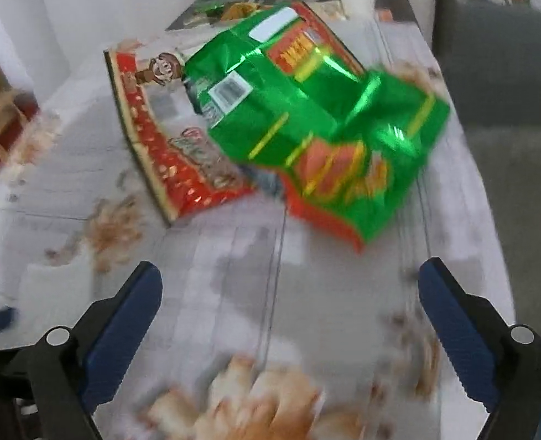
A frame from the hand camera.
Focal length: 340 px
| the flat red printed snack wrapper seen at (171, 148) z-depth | 26.3 cm. |
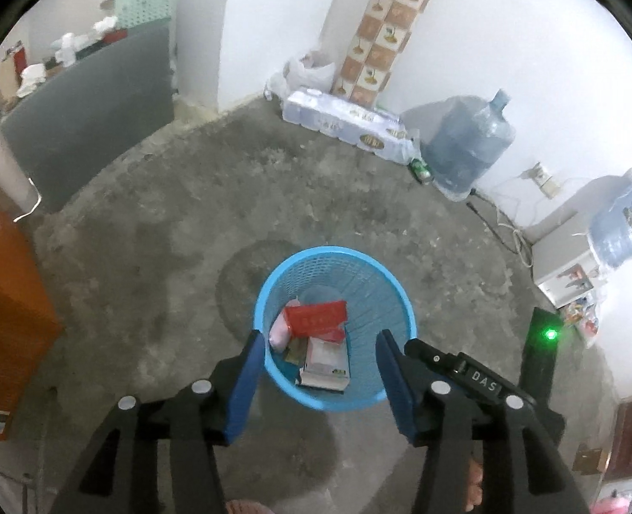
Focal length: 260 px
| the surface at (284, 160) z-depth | 77.2 cm. |
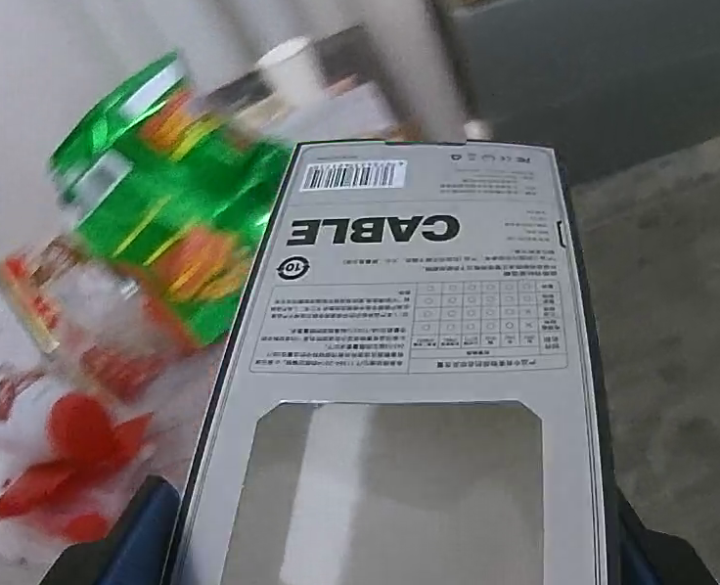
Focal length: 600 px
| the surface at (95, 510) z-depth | 28.8 cm. |
